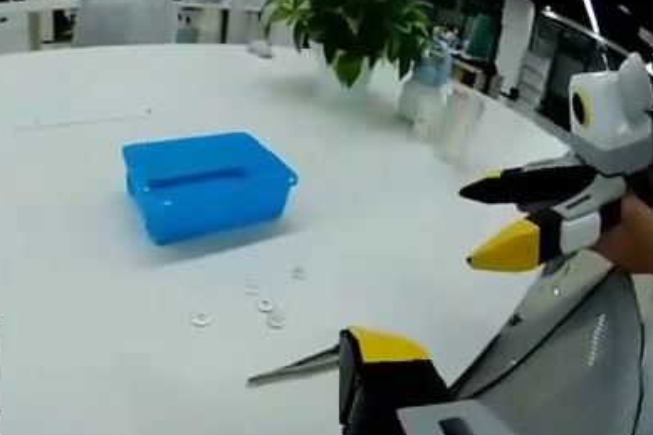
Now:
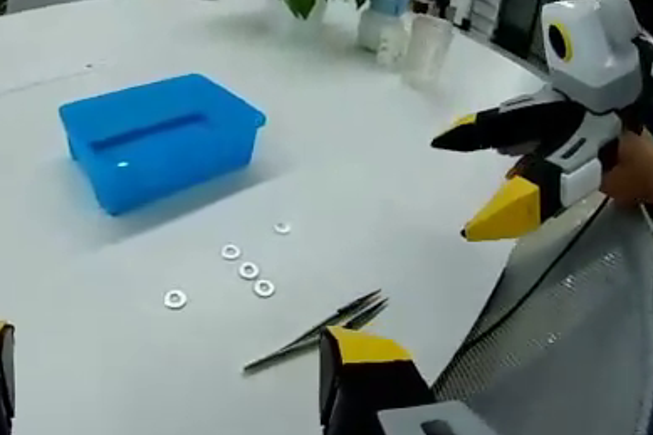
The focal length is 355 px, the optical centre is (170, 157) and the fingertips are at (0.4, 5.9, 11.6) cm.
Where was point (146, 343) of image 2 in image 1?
[171, 351]
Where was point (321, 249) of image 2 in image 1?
[331, 294]
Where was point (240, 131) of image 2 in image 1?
[275, 188]
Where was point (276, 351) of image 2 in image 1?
[276, 370]
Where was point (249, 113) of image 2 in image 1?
[284, 172]
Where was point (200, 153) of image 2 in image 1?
[238, 202]
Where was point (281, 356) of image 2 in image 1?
[280, 375]
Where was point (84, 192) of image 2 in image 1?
[136, 222]
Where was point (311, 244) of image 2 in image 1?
[324, 290]
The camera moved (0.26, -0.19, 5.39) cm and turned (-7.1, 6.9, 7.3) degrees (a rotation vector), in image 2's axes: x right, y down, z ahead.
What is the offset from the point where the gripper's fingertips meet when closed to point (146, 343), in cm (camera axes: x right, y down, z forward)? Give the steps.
In image 1: (171, 351)
Lens distortion: too large to triangulate
Depth by eye ≈ 20.6 cm
Right of the camera ≈ -1.5 cm
Down from the camera ≈ 11.9 cm
Offset = (right, down, depth) − fingertips = (-1.5, 11.9, 20.6) − (0.4, 5.9, 11.6) = (-1.9, 6.0, 9.0) cm
Would the fingertips close on that exact spot? no
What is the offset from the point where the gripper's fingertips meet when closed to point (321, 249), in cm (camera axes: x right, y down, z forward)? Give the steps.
In image 1: (331, 294)
Lens distortion: too large to triangulate
Depth by eye ≈ 26.7 cm
Right of the camera ≈ 12.4 cm
Down from the camera ≈ 7.6 cm
Offset = (right, down, depth) − fingertips = (12.4, 7.6, 26.7) − (0.4, 5.9, 11.6) = (12.0, 1.7, 15.1) cm
Would the fingertips close on that exact spot? no
